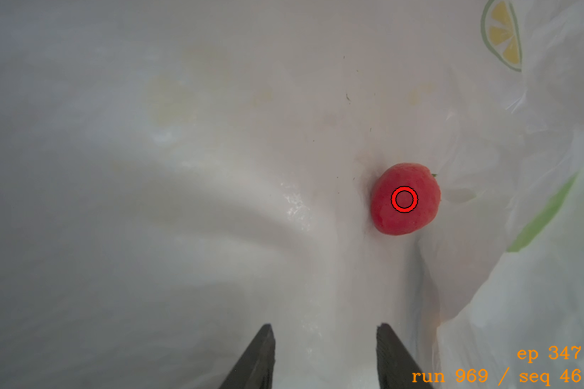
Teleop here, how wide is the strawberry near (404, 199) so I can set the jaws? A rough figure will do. 2 inches.
